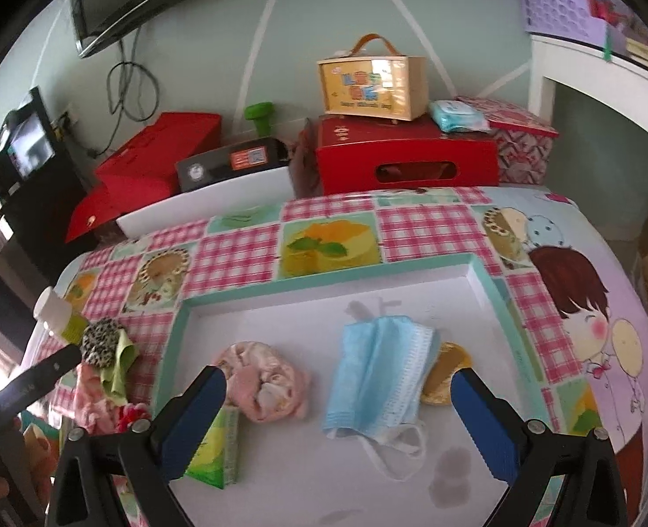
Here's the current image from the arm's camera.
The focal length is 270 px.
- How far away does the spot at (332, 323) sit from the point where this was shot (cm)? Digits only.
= 23.4
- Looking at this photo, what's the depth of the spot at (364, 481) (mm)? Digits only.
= 137
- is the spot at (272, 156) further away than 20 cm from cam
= Yes.
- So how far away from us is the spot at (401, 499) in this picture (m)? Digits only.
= 0.122
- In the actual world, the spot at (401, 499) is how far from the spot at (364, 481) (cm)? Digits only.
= 2.9
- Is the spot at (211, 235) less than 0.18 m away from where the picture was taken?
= No.
